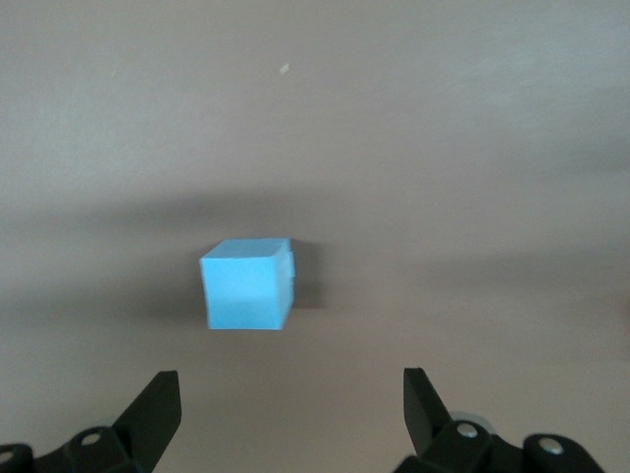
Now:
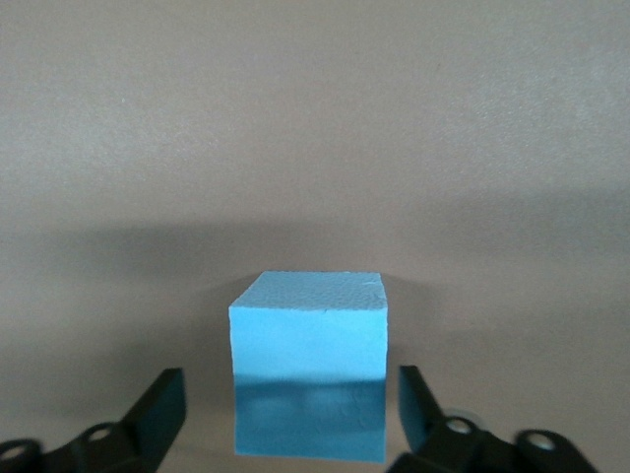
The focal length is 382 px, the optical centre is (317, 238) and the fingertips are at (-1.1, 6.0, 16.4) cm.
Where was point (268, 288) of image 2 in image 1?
[225, 248]
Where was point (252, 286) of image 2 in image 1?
[215, 248]
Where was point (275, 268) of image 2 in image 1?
[226, 237]
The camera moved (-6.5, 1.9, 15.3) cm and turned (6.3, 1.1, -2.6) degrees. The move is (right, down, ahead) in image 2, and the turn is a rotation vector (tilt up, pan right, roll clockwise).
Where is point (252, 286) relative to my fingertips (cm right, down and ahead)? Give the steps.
Same point in image 1: (215, 248)
Lens distortion: small
With the camera's turn undone = (215, 248) rotated by (-6.3, -1.1, 2.6) degrees = (205, 286)
Parallax in x = 205 - 252 = -47 px
Pixels from centre = 205 - 317 = -112 px
Depth = (focal length * move right - pixels from centre * move ahead) / parallax = (382 * (-6.5) - (-112) * 15.3) / (-47) = (-2483 - (-1713.6)) / (-47) = -769.4 / (-47) = 16.4 cm
Right of the camera = (x - centre x) * depth / focal length = (252 - 317) * 16.4 / 382 = -2.8 cm
Down from the camera = (y - centre y) * depth / focal length = (286 - 238) * 16.4 / 382 = 2.1 cm
From the fingertips = (right, down, depth) - fingertips = (-2.8, 2.1, 16.4) - (-1.1, 6.0, 16.4) = (-1.7, -3.9, 0.0) cm
Between the fingers? no
